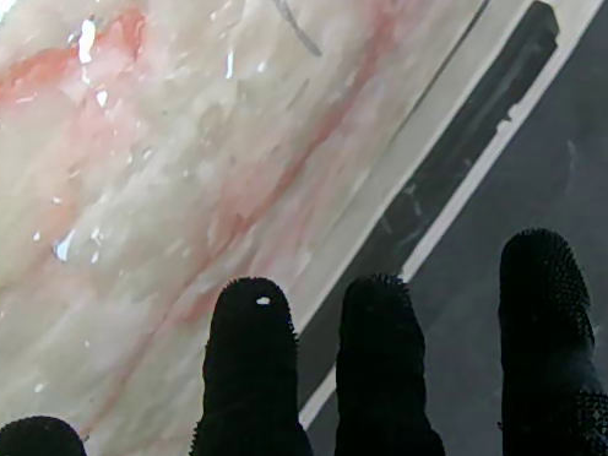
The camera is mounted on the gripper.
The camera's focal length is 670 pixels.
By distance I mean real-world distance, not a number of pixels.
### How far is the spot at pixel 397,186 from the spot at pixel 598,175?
~17.7 centimeters

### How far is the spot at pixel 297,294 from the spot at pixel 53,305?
~29.6 centimeters

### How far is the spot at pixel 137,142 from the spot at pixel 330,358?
~32.0 centimeters

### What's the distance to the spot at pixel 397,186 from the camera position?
~60.5 centimeters

